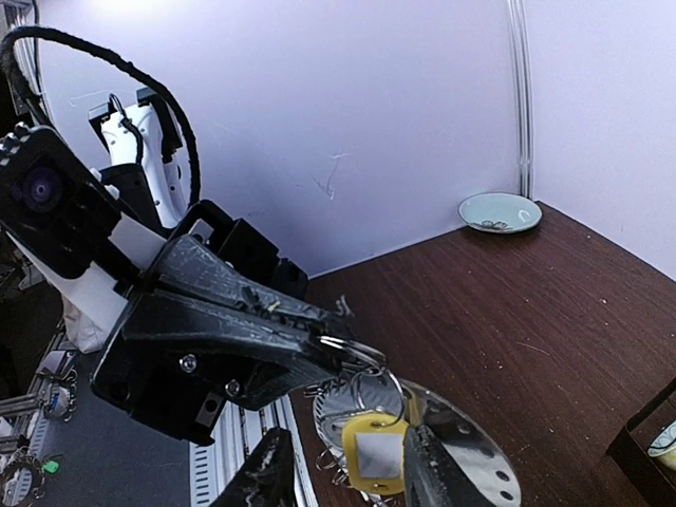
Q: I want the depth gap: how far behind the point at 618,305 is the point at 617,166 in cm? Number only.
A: 8.0
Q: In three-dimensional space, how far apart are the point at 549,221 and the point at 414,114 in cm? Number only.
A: 39.2
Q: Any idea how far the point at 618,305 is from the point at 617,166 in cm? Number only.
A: 28.2
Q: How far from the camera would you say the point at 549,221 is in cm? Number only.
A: 73.0
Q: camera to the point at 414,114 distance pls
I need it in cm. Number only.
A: 71.3
